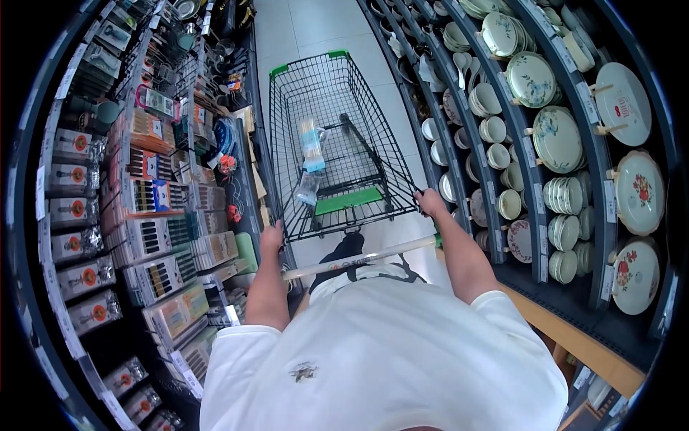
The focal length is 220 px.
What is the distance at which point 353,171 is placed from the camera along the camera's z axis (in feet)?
3.672

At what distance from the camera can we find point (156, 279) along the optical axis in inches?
17.59

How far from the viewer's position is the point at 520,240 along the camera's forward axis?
2.572ft

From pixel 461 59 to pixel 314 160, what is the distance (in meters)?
0.908

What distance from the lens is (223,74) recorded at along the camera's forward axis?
128.4 centimetres

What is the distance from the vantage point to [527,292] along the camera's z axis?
1.895ft

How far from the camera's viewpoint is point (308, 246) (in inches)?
59.57

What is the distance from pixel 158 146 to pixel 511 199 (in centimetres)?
145.1

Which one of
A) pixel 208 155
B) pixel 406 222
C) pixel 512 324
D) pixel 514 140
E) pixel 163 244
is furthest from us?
pixel 406 222

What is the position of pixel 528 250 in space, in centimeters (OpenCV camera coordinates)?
(82.1, 14.1, 74.1)

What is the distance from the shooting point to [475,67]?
77.2cm

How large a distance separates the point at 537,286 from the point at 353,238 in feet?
3.307

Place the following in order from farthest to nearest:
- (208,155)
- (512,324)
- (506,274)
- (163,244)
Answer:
(208,155), (506,274), (163,244), (512,324)

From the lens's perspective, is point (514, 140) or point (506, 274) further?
point (506, 274)

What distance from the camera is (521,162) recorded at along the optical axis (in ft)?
1.821

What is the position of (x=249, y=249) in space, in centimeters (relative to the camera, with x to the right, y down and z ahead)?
(-52.9, 16.8, 112.0)

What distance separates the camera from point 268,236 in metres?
0.638

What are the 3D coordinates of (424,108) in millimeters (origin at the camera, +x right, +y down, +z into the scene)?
(530, -748, 1302)

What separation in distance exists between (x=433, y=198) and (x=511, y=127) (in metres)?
0.405

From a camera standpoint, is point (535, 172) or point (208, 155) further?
point (208, 155)

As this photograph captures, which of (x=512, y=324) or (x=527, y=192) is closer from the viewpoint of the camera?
(x=512, y=324)

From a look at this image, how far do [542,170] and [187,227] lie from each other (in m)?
1.318

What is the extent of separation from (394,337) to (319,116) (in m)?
1.057
